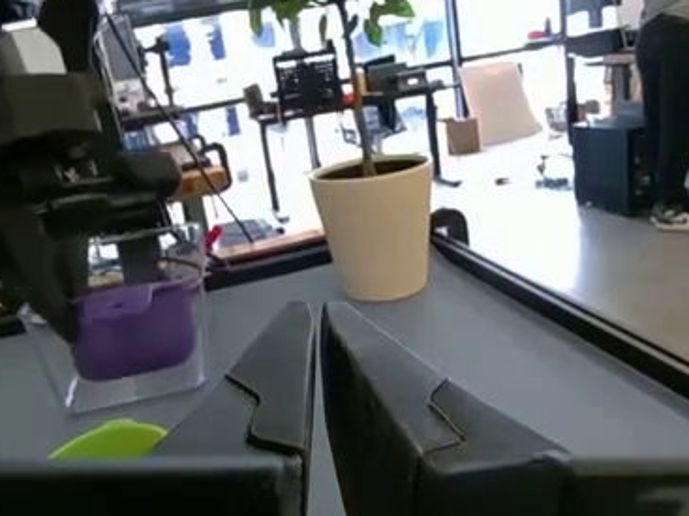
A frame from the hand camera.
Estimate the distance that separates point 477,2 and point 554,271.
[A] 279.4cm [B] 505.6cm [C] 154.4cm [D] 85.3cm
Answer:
A
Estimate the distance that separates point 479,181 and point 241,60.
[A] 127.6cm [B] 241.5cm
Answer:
B
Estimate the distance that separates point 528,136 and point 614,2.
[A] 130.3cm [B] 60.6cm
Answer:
A
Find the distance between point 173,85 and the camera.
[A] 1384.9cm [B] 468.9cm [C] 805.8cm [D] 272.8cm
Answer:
B
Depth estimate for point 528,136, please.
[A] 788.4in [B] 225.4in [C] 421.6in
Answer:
B
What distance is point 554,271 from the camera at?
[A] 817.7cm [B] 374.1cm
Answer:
B
